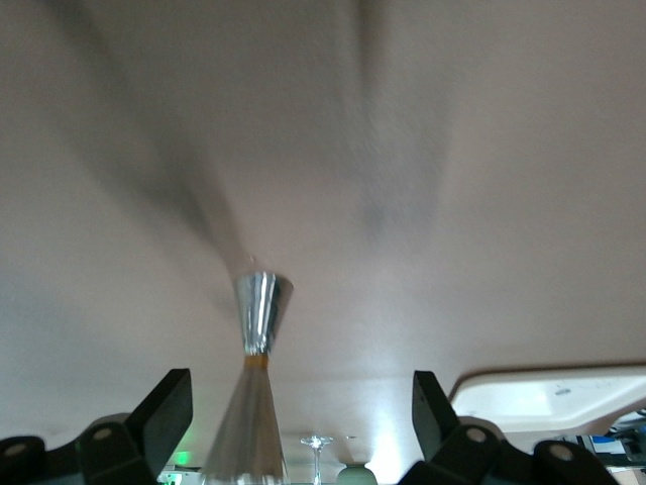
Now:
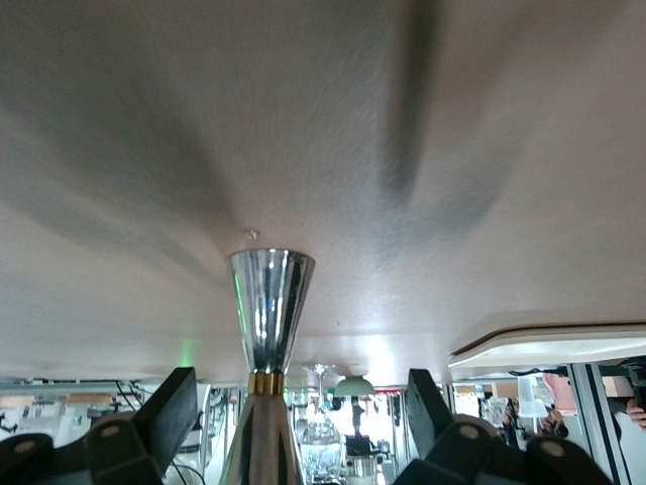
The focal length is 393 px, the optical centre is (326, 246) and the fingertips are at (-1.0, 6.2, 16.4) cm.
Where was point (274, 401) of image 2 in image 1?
[262, 374]
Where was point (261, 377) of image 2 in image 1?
[251, 360]
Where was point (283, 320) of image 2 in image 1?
[271, 322]
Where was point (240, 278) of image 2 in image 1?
[242, 293]
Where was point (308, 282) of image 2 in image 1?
[290, 300]
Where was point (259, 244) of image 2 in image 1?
[256, 268]
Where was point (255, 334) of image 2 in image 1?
[250, 330]
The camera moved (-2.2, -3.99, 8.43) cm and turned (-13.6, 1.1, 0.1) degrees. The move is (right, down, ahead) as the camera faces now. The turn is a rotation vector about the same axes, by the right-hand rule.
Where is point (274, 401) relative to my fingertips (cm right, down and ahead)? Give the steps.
Same point in image 1: (262, 374)
Lens distortion: small
Corrected for the turn = (262, 374) rotated by (13.6, -1.1, -0.1) degrees = (257, 277)
Shift in y = 277 - 401 = -124 px
Pixels from centre = 277 - 246 = 31 px
Depth = (focal length * move down - pixels from centre * move ahead) / shift = (393 * (-3.99) - 31 * 8.43) / (-124) = (-1568.07 - 261.33) / (-124) = -1829.4 / (-124) = 14.8 cm
Right of the camera = (x - centre x) * depth / focal length = (274 - 326) * 14.8 / 393 = -2.0 cm
Down from the camera = (y - centre y) * depth / focal length = (401 - 246) * 14.8 / 393 = 5.8 cm
From the fingertips = (right, down, depth) - fingertips = (-2.0, 5.8, 14.8) - (-1.0, 6.2, 16.4) = (-1.0, -0.4, -1.6) cm
Is that point where the fingertips would close? yes
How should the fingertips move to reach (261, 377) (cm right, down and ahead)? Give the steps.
Same point in image 1: (251, 360)
Lens distortion: small
Corrected for the turn = (251, 360) rotated by (13.6, -1.1, -0.1) degrees = (246, 264)
Shift in y = 264 - 377 = -113 px
Pixels from centre = 264 - 246 = 18 px
Depth = (focal length * move down - pixels from centre * move ahead) / shift = (393 * (-3.99) - 18 * 8.43) / (-113) = (-1568.07 - 151.74) / (-113) = -1719.81 / (-113) = 15.2 cm
Right of the camera = (x - centre x) * depth / focal length = (261 - 326) * 15.2 / 393 = -2.5 cm
Down from the camera = (y - centre y) * depth / focal length = (377 - 246) * 15.2 / 393 = 5.1 cm
From the fingertips = (right, down, depth) - fingertips = (-2.5, 5.1, 15.2) - (-1.0, 6.2, 16.4) = (-1.5, -1.1, -1.2) cm
Is that point where the fingertips would close? maybe
